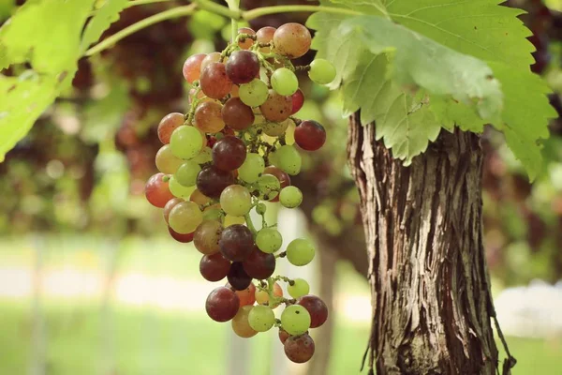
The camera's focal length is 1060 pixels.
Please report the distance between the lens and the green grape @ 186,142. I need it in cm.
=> Approx. 54 centimeters
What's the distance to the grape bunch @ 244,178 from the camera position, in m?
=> Approx. 0.55 meters
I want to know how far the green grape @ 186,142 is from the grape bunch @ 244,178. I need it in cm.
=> Approx. 4 centimeters
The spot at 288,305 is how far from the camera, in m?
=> Approx. 0.56 meters
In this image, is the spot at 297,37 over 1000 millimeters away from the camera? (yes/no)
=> No
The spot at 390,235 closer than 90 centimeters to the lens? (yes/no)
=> Yes
